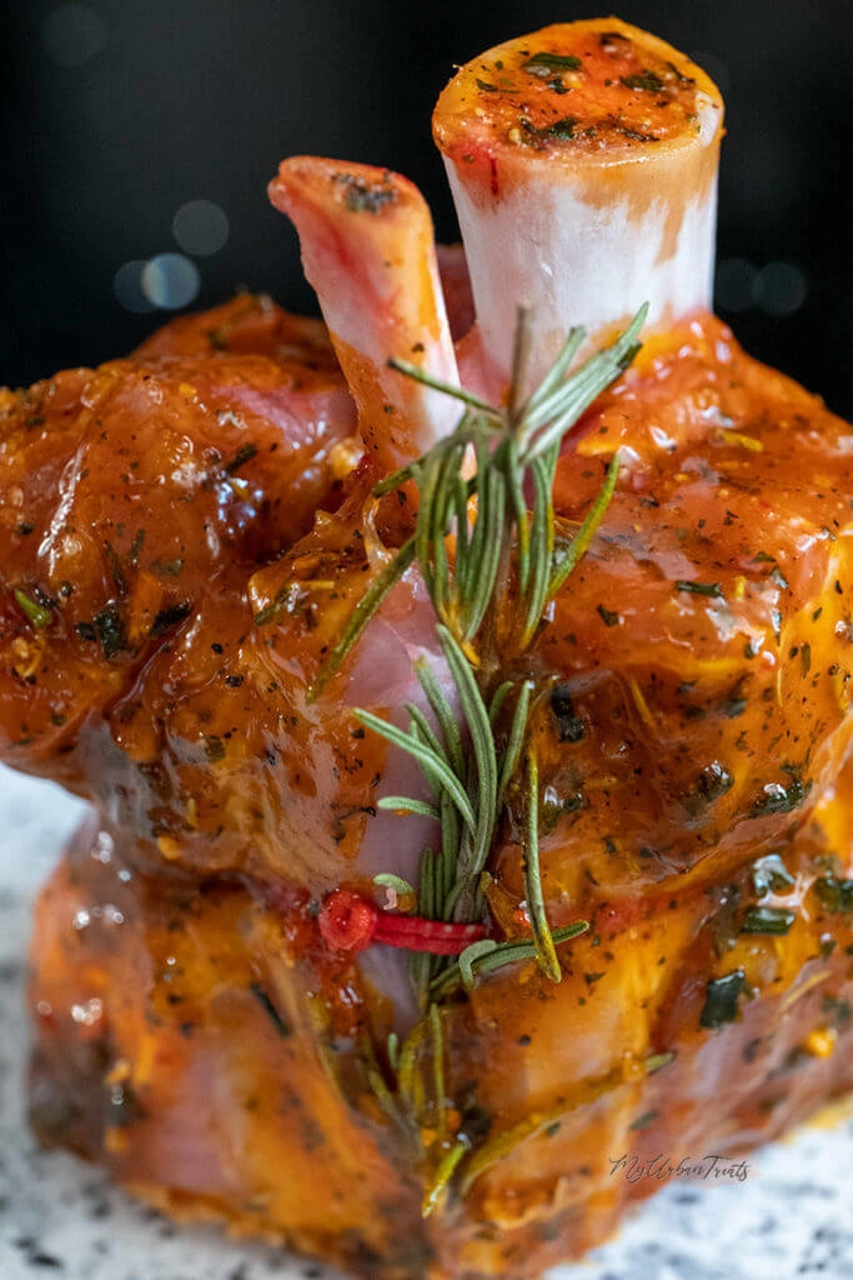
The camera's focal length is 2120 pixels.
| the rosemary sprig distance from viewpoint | 186 millimetres. |
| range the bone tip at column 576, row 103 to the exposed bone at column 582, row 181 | 10 millimetres. |
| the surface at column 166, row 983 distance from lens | 218 millimetres. |
